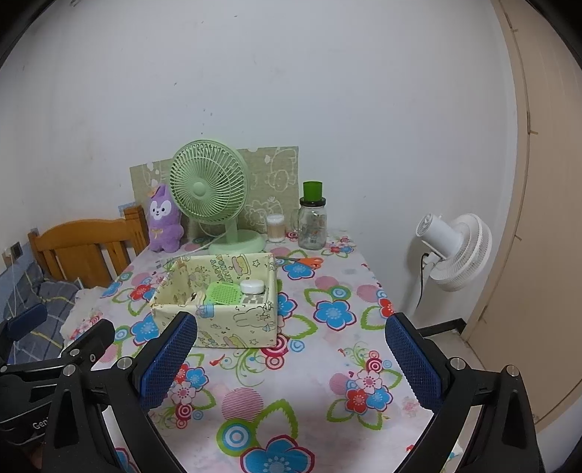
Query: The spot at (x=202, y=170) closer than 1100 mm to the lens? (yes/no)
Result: Yes.
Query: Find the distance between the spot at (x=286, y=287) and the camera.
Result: 494 mm.
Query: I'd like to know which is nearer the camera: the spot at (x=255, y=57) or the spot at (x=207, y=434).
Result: The spot at (x=207, y=434).
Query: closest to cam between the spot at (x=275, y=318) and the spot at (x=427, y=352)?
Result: The spot at (x=427, y=352).
